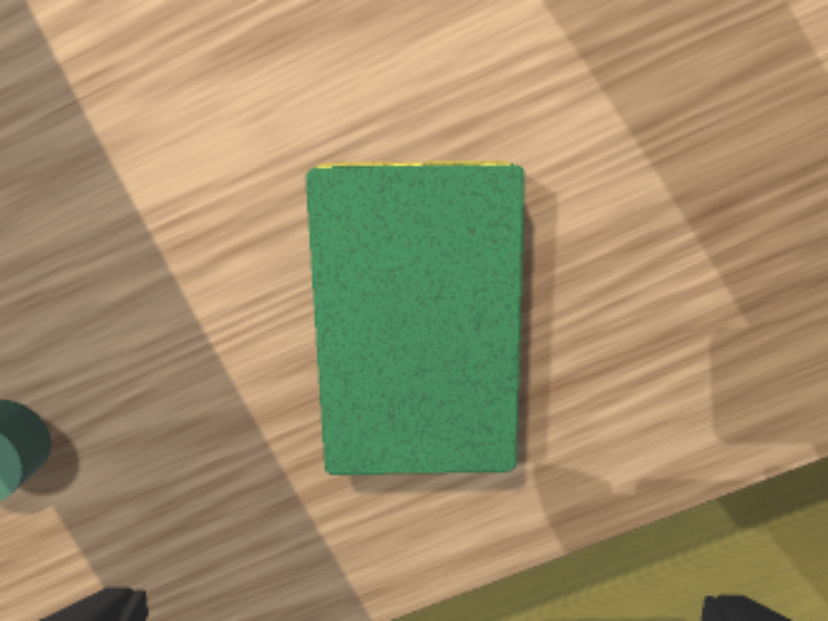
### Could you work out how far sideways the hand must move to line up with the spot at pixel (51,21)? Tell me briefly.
From here, 5.1 inches left.

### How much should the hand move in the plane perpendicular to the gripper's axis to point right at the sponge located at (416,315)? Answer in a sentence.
Move 0.2 inches left and 0.2 inches up.

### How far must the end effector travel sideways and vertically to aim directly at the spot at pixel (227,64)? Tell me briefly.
2.8 inches left and 3.4 inches up.

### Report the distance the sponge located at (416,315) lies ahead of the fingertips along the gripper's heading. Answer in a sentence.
The sponge located at (416,315) is 6.2 inches ahead.

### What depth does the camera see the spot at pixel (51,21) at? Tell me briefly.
Looks like 10.2 inches.

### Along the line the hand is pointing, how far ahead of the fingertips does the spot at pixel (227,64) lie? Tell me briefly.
Roughly 7.6 inches.

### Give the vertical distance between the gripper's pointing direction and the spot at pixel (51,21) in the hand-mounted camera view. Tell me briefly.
4.0 inches up relative to the gripper axis.

